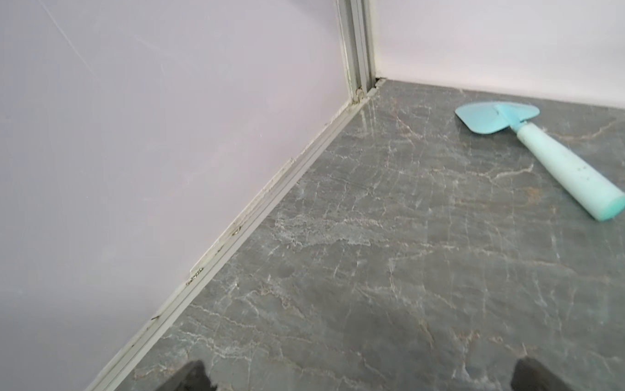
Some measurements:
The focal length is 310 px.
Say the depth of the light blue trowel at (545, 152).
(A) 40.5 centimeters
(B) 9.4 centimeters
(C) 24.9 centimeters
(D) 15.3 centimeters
C

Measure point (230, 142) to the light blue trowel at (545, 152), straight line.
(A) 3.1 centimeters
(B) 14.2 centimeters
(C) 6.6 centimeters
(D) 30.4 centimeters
D

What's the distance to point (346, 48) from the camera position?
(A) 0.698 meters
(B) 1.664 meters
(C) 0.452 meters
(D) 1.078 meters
C

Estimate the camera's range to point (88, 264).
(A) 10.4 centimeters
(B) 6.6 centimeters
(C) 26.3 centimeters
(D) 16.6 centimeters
C

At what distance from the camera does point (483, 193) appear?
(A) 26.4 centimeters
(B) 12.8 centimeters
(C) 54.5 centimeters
A

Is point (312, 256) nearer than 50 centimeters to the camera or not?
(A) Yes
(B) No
A

